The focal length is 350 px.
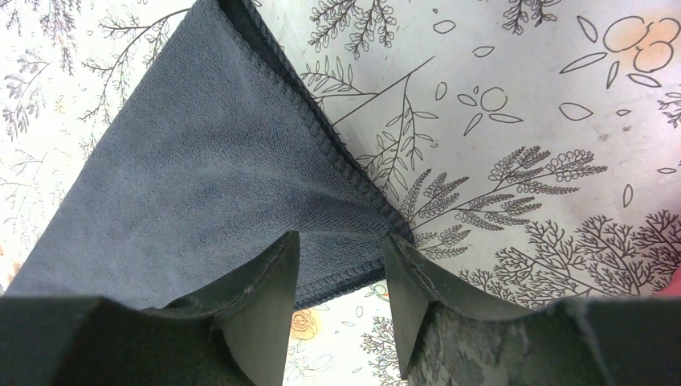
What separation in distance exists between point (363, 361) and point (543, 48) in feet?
0.552

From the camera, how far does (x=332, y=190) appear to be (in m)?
0.151

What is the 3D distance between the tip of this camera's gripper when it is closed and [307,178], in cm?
3.0

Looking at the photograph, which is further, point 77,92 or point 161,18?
point 77,92

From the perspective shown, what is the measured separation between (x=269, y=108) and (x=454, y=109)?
0.076 metres

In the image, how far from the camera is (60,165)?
25.8cm

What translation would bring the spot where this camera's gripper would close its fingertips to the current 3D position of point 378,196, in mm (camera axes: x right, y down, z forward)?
(16, -18, -2)

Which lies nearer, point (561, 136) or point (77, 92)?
point (561, 136)

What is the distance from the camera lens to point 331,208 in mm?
155

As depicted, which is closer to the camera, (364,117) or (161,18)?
(364,117)

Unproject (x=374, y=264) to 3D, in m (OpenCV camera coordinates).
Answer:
(0.014, 0.031, 0.159)

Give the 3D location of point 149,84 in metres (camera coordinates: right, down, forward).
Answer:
(-0.102, -0.060, 0.182)

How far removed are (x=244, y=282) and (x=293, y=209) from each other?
7.5cm

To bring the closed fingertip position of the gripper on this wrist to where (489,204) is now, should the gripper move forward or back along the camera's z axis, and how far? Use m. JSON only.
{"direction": "back", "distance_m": 0.020}

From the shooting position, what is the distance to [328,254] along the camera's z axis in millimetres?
167

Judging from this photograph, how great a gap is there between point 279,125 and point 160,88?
0.078 meters

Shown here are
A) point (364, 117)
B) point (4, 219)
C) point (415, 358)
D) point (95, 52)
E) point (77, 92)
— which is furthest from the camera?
point (4, 219)

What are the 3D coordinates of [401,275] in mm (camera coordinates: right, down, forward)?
(17, 23, 104)

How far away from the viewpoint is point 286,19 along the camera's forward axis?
0.454ft

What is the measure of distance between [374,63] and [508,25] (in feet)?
0.150

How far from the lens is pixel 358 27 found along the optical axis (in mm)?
127

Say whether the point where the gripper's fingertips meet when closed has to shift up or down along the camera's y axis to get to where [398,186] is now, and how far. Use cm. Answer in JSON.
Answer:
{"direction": "up", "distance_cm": 2.2}

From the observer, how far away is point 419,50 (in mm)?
121

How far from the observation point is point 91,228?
0.856 ft

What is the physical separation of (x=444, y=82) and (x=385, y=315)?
0.113 metres

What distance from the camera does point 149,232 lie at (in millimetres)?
226

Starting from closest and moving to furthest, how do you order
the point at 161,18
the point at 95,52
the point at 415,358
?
the point at 415,358
the point at 161,18
the point at 95,52
